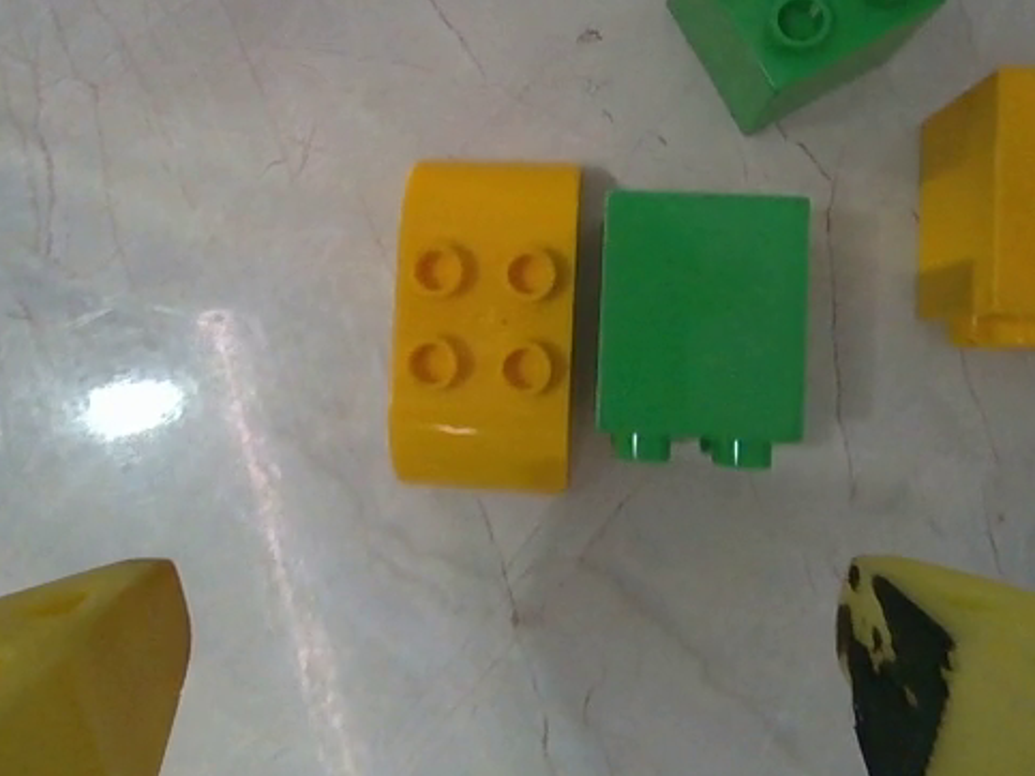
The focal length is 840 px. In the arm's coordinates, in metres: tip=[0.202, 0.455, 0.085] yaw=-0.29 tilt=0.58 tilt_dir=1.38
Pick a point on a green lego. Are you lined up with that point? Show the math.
Green lego: pixel (800, 13)
Going straight down, the gripper lands at: (534, 512)
Error right in the image ≈ 0.046 m
Error up in the image ≈ 0.084 m
Image right, in the arm's axes = (cos(yaw), sin(yaw)) = (cos(-0.29), sin(-0.29)) = (0.958, -0.286)
Image up, in the arm's axes = (-sin(yaw), cos(yaw)) = (0.286, 0.958)
Move = error right * image right + error up * image up = 0.046 * (0.958, -0.286) + 0.084 * (0.286, 0.958) = (0.068, 0.067) m
Target = tip + move = (0.202, 0.455) + (0.068, 0.067) = (0.270, 0.522) m
Distance to move = sqrt(0.068^2 + 0.067^2) = 0.095 m
Lined up (within 0.02 m)? 0.095 >= 0.02, so no
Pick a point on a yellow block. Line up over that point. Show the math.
Yellow block: pixel (491, 230)
Going straight down, the gripper lands at: (534, 512)
Error right in the image ≈ -0.006 m
Error up in the image ≈ 0.051 m
Image right, in the arm's axes = (cos(yaw), sin(yaw)) = (cos(-0.29), sin(-0.29)) = (0.958, -0.286)
Image up, in the arm's axes = (-sin(yaw), cos(yaw)) = (0.286, 0.958)
Move = error right * image right + error up * image up = -0.006 * (0.958, -0.286) + 0.051 * (0.286, 0.958) = (0.009, 0.051) m
Target = tip + move = (0.202, 0.455) + (0.009, 0.051) = (0.211, 0.506) m
Distance to move = sqrt(0.009^2 + 0.051^2) = 0.052 m
Lined up already (within 0.02 m)? 0.052 >= 0.02, so no
